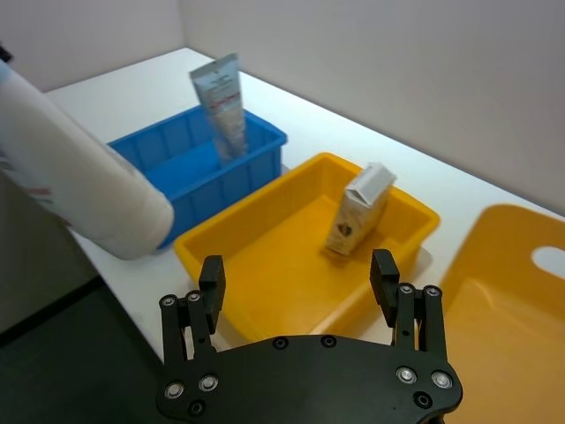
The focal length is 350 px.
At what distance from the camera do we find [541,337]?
0.34 meters

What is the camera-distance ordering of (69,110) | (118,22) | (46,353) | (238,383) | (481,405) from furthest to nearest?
(46,353) → (118,22) → (69,110) → (481,405) → (238,383)

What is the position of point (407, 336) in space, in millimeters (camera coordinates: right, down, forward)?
(49, 50, 136)

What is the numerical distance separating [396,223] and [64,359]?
1102 millimetres

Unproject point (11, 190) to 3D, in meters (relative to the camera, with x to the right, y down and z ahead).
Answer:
(-0.658, -0.050, 0.827)

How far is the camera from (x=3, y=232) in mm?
875

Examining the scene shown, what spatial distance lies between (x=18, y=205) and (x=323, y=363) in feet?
3.33

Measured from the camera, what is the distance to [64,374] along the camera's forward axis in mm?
1009

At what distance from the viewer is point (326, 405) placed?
98 mm

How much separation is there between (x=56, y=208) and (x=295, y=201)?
315mm

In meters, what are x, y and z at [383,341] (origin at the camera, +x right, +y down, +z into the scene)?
(0.101, 0.132, 0.350)

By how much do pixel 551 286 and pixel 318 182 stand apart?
0.911 feet

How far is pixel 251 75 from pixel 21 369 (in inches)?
42.42

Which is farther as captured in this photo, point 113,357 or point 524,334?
point 113,357

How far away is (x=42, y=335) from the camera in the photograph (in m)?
1.09

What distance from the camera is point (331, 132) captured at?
0.60 meters

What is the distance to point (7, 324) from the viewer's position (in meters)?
1.05

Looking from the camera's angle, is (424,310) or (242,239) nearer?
(424,310)

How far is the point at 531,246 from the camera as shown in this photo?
32.3cm

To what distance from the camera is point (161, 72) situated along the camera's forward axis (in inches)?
32.82

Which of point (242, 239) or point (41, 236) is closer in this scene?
point (242, 239)

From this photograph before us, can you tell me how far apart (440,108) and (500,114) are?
0.253 ft

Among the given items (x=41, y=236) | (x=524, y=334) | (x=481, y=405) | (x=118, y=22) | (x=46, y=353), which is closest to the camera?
(x=481, y=405)
